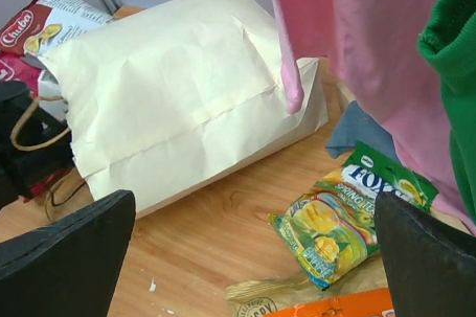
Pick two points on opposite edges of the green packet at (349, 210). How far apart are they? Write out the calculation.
Physical size ≈ 14.7 cm
Opposite edges: (295, 255), (403, 168)
Size in pixels = √((403 - 295)² + (255 - 168)²) = 139 px
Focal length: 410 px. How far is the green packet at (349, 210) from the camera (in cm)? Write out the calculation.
Distance = focal length × physical size / size in pixels = 410 × 14.7 / 139 = 43.4 cm
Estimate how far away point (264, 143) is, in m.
0.486
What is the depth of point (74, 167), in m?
0.634
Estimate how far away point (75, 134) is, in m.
0.454
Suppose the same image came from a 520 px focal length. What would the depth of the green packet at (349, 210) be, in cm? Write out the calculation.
Distance = focal length × physical size / size in pixels = 520 × 14.7 / 139 = 55.0 cm
